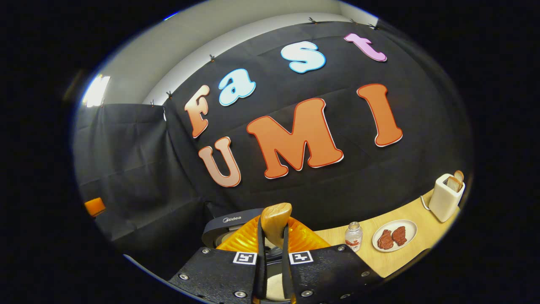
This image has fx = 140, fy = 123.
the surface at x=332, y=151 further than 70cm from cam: no
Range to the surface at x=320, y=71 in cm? around 44.7cm
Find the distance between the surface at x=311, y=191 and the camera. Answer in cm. around 56.2cm
